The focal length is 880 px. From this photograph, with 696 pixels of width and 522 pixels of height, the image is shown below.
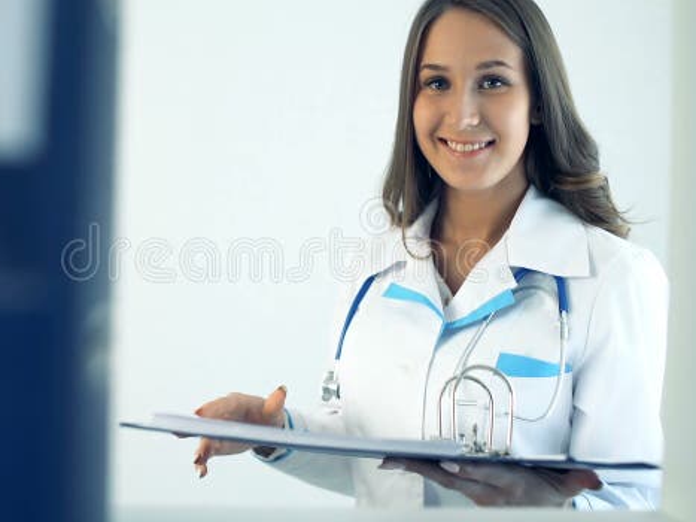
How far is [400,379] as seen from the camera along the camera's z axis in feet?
4.43

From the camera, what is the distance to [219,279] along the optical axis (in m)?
1.12

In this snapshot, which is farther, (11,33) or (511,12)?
(511,12)

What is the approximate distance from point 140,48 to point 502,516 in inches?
30.1

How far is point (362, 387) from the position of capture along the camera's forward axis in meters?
1.36

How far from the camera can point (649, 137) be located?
4.13ft

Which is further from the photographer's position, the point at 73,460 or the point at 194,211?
the point at 194,211

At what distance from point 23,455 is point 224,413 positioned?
0.61m

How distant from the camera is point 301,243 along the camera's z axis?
46.2 inches

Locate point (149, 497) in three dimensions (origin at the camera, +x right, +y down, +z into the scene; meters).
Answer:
(-0.26, 0.31, 1.14)

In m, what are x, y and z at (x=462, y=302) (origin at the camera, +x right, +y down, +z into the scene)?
(0.17, 0.06, 1.33)

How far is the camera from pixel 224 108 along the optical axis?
1.17 m

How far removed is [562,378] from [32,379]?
87cm

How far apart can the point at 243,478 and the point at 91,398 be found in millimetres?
666

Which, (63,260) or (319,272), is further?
(319,272)

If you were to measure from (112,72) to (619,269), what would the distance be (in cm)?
91

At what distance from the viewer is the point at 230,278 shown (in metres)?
1.12

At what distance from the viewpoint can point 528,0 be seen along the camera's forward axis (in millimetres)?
1230

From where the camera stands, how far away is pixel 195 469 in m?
1.17

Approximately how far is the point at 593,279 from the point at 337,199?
0.39 meters

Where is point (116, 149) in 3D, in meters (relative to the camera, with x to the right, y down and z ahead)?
(-0.16, -0.07, 0.58)
